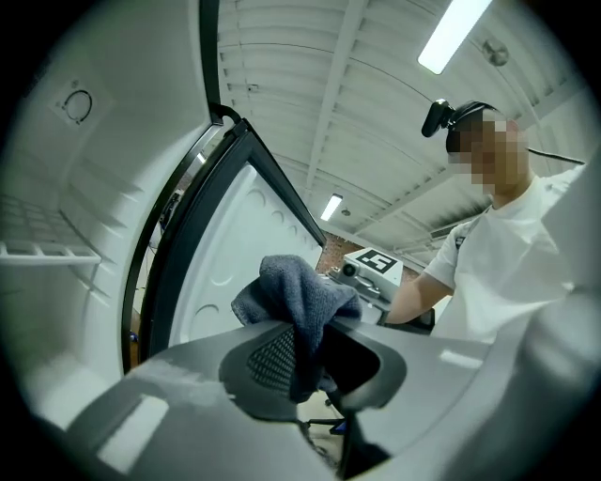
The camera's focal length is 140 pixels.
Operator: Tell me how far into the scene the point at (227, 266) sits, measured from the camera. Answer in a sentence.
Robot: From the viewpoint of this photo, the point at (227, 266) is 187 mm away.
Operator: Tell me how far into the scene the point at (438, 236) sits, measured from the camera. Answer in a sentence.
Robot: From the viewpoint of this photo, the point at (438, 236) is 2265 mm away.
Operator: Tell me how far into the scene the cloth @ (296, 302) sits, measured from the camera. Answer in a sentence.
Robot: From the viewpoint of this photo, the cloth @ (296, 302) is 94 mm away.
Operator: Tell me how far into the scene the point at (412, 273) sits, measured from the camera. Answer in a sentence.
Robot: From the viewpoint of this photo, the point at (412, 273) is 3305 mm away.
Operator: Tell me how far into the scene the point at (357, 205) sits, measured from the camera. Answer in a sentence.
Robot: From the viewpoint of this photo, the point at (357, 205) is 2933 mm away.
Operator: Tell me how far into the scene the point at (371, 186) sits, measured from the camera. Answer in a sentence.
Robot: From the viewpoint of this photo, the point at (371, 186) is 2266 mm away.
